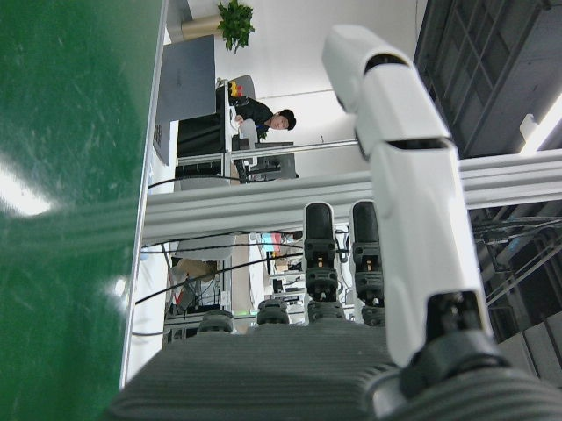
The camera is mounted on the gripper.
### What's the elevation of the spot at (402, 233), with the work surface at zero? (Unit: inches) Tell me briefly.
Relative to the work surface, the height of the spot at (402, 233) is 6.7 inches.

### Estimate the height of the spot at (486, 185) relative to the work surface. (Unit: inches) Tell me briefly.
Relative to the work surface, the height of the spot at (486, 185) is 15.5 inches.

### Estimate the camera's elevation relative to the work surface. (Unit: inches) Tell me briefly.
The camera is 5.1 inches above the work surface.

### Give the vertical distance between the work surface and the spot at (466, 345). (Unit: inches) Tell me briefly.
Measured up from the work surface, the spot at (466, 345) is at 6.6 inches.

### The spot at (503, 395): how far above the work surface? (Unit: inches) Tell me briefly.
Relative to the work surface, the height of the spot at (503, 395) is 7.5 inches.

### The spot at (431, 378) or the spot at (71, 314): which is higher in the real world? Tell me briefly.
Of the spot at (431, 378) and the spot at (71, 314), the spot at (431, 378) is higher.

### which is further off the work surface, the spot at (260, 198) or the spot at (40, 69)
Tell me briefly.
Of the spot at (260, 198) and the spot at (40, 69), the spot at (260, 198) is higher.

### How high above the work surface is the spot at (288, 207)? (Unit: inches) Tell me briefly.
The spot at (288, 207) is 5.5 inches above the work surface.

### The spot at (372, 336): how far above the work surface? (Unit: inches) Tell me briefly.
Relative to the work surface, the height of the spot at (372, 336) is 6.1 inches.

